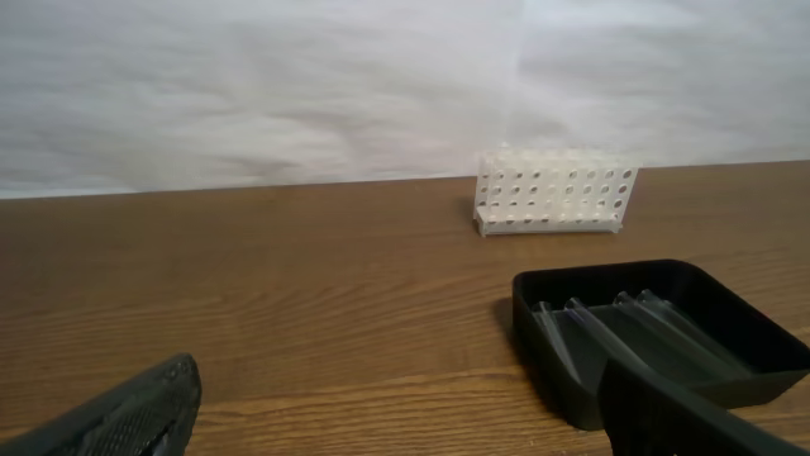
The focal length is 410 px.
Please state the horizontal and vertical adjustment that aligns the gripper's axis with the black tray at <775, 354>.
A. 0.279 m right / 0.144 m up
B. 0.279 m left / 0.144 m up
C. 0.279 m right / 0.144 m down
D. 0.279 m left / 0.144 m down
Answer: C
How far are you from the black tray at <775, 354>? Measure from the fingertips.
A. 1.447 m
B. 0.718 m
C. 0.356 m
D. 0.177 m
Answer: C
